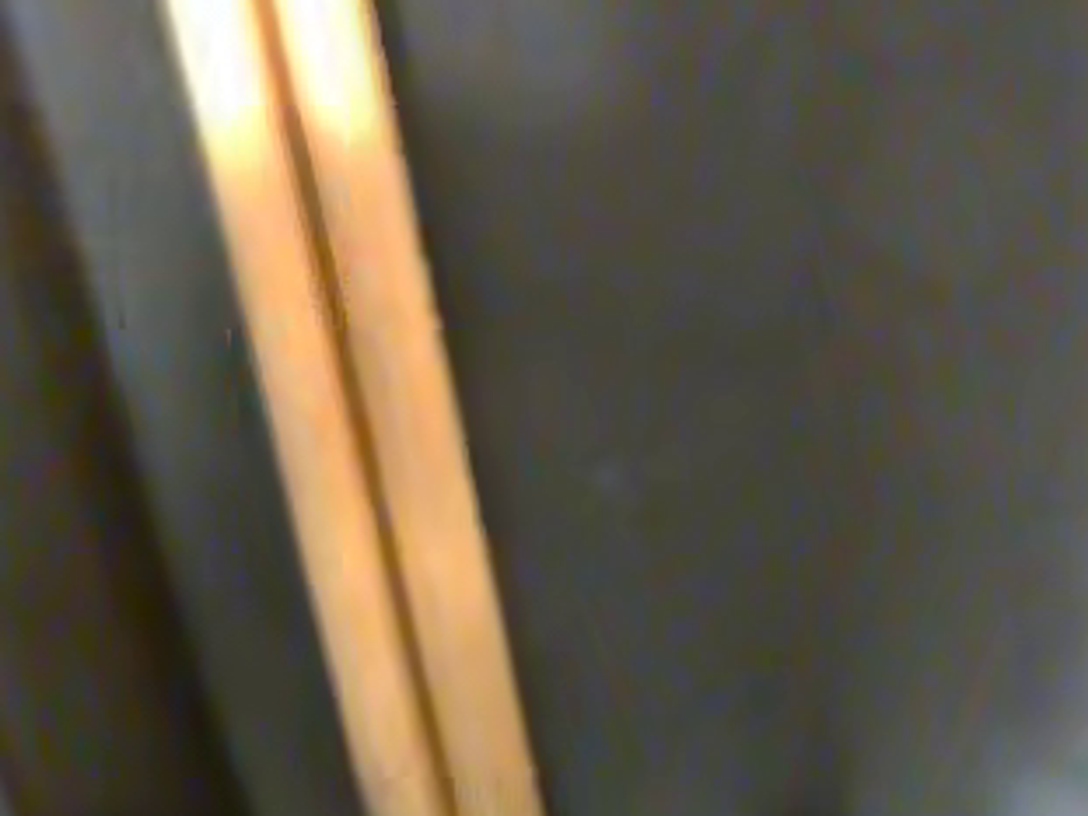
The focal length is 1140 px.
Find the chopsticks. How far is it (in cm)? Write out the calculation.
Location: (365, 439)
Edge pixels: (295, 530), (472, 488)
Size in the image = sqrt((472 - 295)^2 + (530 - 488)^2) = 182 px
Real size: about 1.4 cm
Depth = focal length * real size / size in the image = 1140 * 1.4 / 182 = 8.8 cm
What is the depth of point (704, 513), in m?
0.089
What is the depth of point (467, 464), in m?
0.088
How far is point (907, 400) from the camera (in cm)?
8.8
